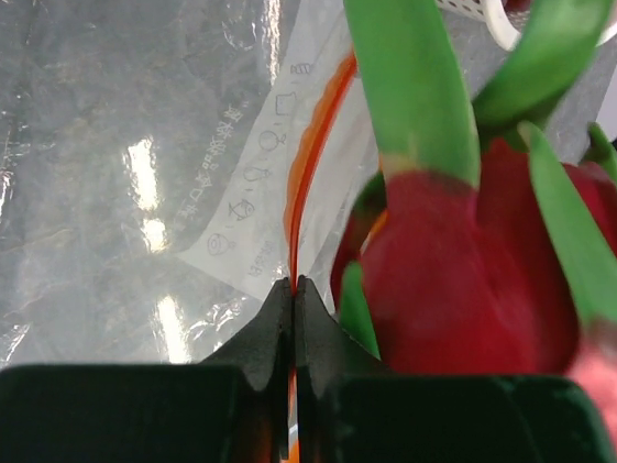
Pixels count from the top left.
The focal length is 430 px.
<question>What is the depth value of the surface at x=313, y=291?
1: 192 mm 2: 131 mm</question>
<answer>2</answer>
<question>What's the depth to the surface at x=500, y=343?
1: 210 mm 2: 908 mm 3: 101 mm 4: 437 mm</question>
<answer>3</answer>
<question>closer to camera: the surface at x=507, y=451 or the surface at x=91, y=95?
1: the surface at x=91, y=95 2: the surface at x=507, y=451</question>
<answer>2</answer>
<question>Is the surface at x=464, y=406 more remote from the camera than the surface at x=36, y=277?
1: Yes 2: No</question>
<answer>2</answer>
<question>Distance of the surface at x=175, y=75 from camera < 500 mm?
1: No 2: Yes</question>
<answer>2</answer>
